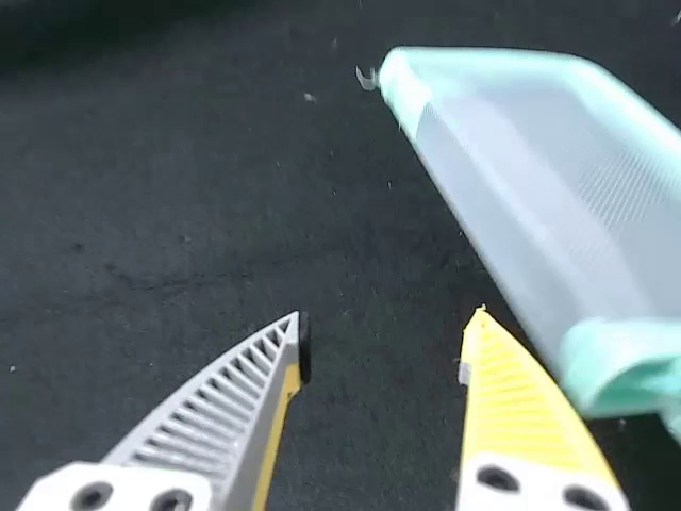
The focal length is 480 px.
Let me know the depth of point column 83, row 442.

~248 mm

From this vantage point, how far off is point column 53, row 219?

~300 mm

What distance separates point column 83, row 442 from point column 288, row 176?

~177 mm

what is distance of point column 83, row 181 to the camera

~306 mm

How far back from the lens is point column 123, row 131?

~315 mm

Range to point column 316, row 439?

~230 mm

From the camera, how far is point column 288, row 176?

~281 mm

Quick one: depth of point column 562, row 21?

~289 mm

